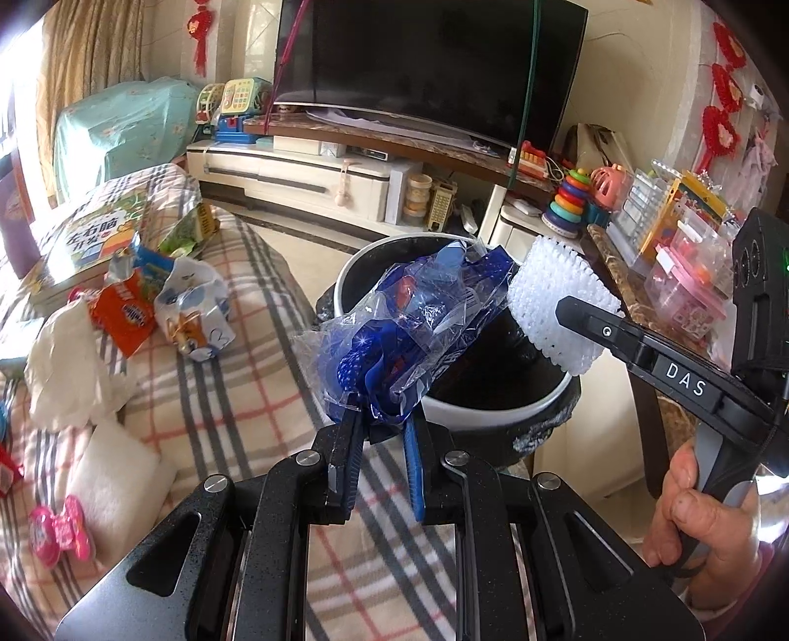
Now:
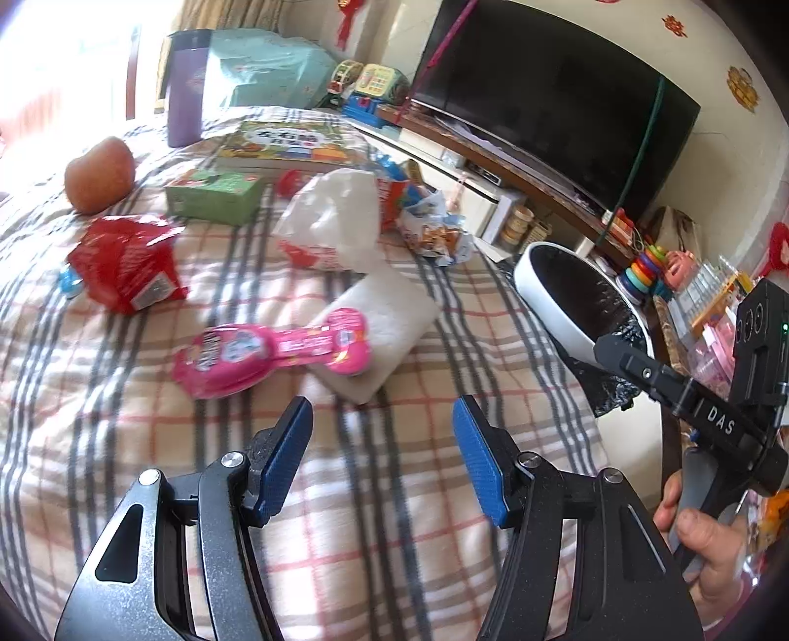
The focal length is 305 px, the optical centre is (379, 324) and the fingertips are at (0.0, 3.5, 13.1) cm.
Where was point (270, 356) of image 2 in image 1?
[53, 541]
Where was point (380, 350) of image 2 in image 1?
[107, 532]
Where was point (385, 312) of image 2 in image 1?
[105, 484]
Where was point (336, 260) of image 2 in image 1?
[74, 423]
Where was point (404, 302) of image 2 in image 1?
[121, 464]
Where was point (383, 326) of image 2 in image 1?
[106, 501]
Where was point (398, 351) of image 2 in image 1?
[121, 528]
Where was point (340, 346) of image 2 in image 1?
[75, 535]
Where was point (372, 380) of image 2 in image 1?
[109, 561]
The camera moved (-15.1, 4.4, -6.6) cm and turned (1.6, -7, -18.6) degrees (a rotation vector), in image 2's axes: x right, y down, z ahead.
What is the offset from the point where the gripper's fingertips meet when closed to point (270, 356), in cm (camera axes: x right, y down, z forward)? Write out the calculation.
Match in image 1: (53, 541)
Lens distortion: too large to triangulate
Depth ~ 13.8 cm
Right of the camera ~ -5.2 cm
Down from the camera ~ 1.5 cm
Offset = (right, down, depth) - fingertips = (-5.2, 1.5, 13.8) - (0.0, 3.5, 13.1) = (-5.2, -2.0, 0.7) cm
Between the fingers? no
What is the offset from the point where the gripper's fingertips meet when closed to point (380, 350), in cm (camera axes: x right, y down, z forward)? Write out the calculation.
Match in image 1: (107, 532)
Lens distortion: too large to triangulate
Depth ~ 15.8 cm
Right of the camera = (x - centre x) * depth / focal length = (380 - 379) * 15.8 / 305 = 0.1 cm
Down from the camera = (y - centre y) * depth / focal length = (350 - 324) * 15.8 / 305 = 1.3 cm
Offset = (right, down, depth) - fingertips = (0.1, 1.3, 15.8) - (0.0, 3.5, 13.1) = (0.1, -2.2, 2.7) cm
Between the fingers? no
